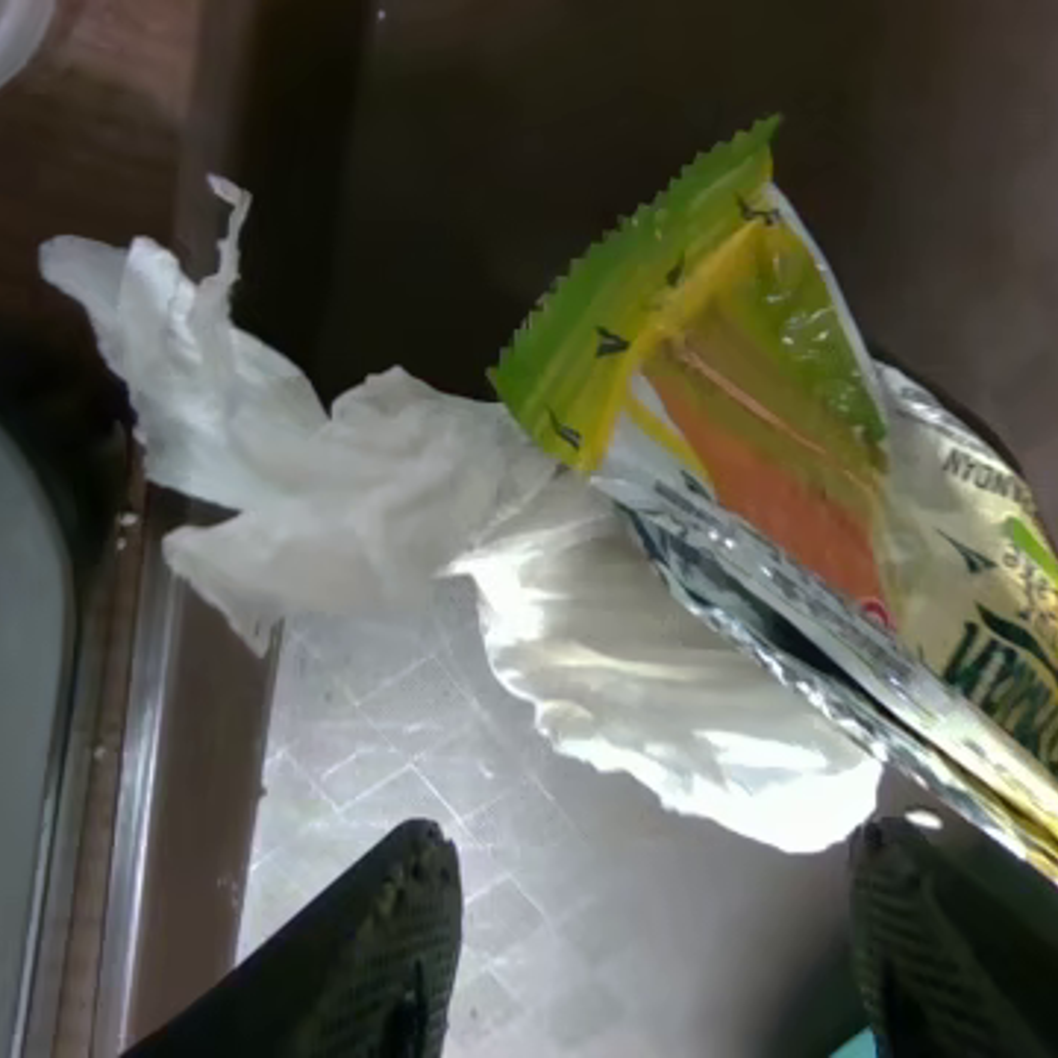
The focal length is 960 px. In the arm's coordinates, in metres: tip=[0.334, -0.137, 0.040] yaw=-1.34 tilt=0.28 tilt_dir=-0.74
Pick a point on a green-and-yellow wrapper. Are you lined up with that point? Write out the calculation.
Green-and-yellow wrapper: pixel (830, 509)
Where the gripper would land: (601, 774)
Error right in the picture ≈ 0.027 m
Error up in the picture ≈ 0.031 m
Picture right, in the arm's axes = (cos(yaw), sin(yaw)) = (cos(-1.34), sin(-1.34)) = (0.229, -0.973)
Picture up, in the arm's axes = (-sin(yaw), cos(yaw)) = (0.973, 0.229)
Move = error right · picture right + error up · picture up = 0.027 · (0.229, -0.973) + 0.031 · (0.973, 0.229) = (0.036, -0.019) m
Target = tip + move = (0.334, -0.137) + (0.036, -0.019) = (0.370, -0.156) m
Distance to move = √(0.036² + (-0.019)²) = 0.041 m
Lined up (within 0.02 m)? 0.041 ≥ 0.02, so no
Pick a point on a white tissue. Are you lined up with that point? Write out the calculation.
White tissue: pixel (392, 495)
Where the gripper would land: (601, 774)
Error right in the picture ≈ -0.022 m
Error up in the picture ≈ 0.033 m
Picture right, in the arm's axes = (cos(yaw), sin(yaw)) = (cos(-1.34), sin(-1.34)) = (0.229, -0.973)
Picture up, in the arm's axes = (-sin(yaw), cos(yaw)) = (0.973, 0.229)
Move = error right · picture right + error up · picture up = -0.022 · (0.229, -0.973) + 0.033 · (0.973, 0.229) = (0.027, 0.029) m
Target = tip + move = (0.334, -0.137) + (0.027, 0.029) = (0.361, -0.108) m
Distance to move = √(0.027² + 0.029²) = 0.040 m
Lined up (within 0.02 m)? 0.040 ≥ 0.02, so no
